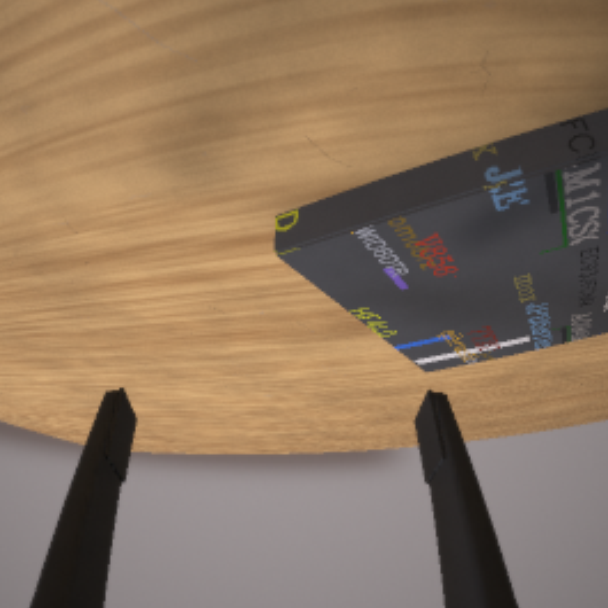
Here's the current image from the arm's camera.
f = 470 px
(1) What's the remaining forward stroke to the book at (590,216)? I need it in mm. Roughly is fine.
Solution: ~35 millimeters
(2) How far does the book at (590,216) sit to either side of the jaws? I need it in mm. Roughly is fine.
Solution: 98 millimeters right
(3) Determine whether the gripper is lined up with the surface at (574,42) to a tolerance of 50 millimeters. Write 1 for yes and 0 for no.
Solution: 0
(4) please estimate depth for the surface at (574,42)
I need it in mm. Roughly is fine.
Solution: ~85 millimeters
